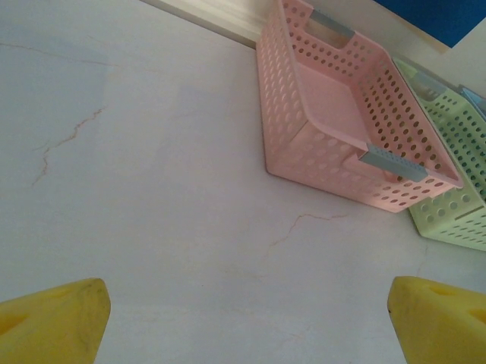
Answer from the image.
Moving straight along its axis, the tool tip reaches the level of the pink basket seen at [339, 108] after 16.0 inches.
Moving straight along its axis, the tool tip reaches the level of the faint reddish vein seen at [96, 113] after 7.4 inches.
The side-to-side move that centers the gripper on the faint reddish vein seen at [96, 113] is 5.1 inches left.
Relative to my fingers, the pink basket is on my right.
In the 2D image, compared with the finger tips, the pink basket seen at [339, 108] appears higher.
